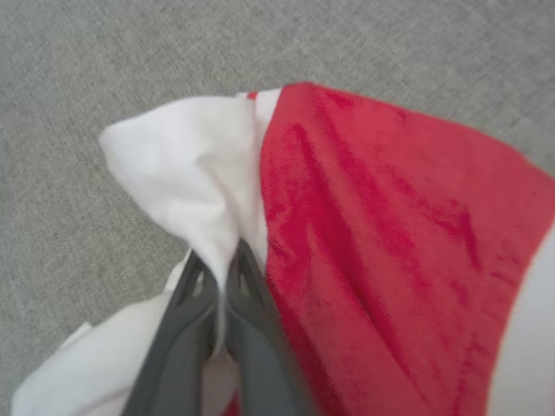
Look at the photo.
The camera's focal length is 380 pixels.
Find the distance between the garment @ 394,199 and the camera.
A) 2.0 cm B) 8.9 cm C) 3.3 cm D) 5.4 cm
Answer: B
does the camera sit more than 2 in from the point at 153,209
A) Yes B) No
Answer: A
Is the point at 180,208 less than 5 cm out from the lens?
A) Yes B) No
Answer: B
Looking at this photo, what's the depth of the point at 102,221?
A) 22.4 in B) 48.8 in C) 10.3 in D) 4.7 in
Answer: D
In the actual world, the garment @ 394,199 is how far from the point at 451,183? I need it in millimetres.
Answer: 12 mm
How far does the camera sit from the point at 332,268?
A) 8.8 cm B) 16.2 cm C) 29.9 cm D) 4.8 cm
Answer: A
